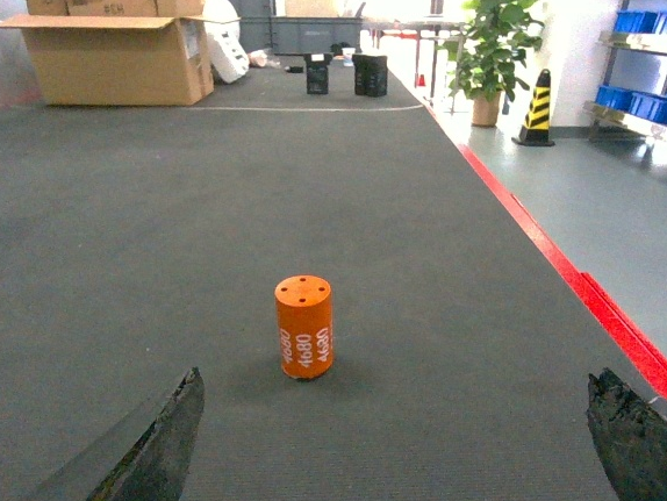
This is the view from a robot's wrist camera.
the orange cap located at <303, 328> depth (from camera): 367 mm
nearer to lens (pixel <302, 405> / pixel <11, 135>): pixel <302, 405>
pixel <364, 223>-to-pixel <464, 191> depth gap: 118 mm
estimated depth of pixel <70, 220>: 708 mm
